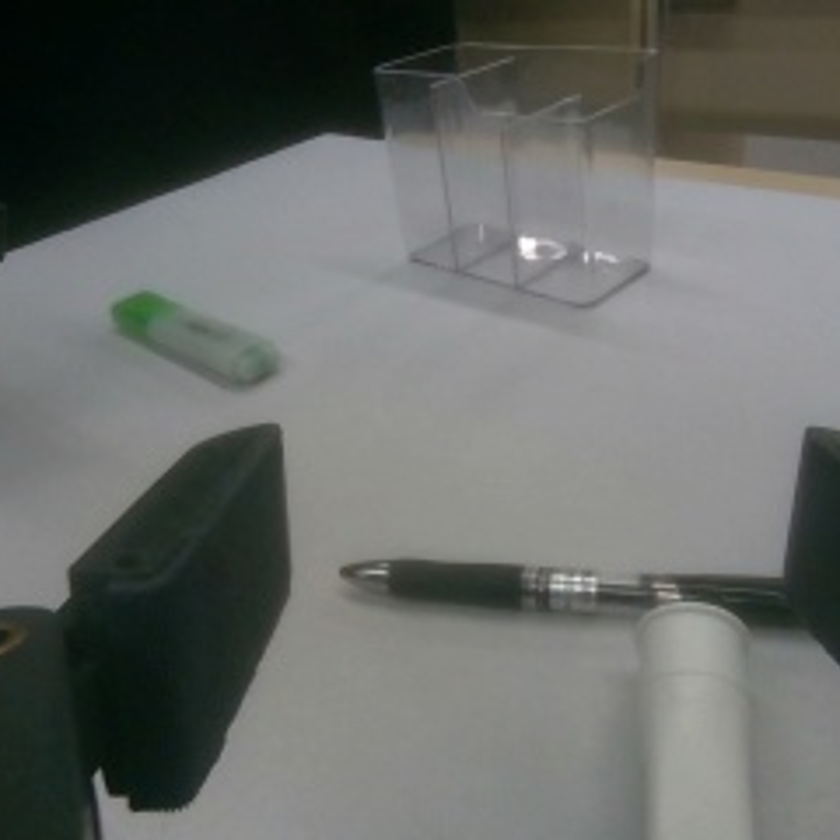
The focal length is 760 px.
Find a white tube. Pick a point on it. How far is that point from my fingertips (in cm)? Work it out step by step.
Where the fingertips would meet: at (528, 464), depth ≈ 11.2 cm
White tube: at (694, 726), depth ≈ 15.4 cm
Forward = object depth − fingertip depth = 15.4 − 11.2 = 4.2 cm
Right of the fingertips ≈ 3.7 cm
Down from the fingertips ≈ 5.6 cm
Straight-line distance = √(forward² + right² + down²) = √(4.2² + 3.7² + 5.6²) = 7.9 cm
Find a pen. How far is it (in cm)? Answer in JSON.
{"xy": [516, 582], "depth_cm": 21.4}
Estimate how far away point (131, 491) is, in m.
0.280
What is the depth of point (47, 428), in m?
0.323
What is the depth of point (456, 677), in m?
0.199
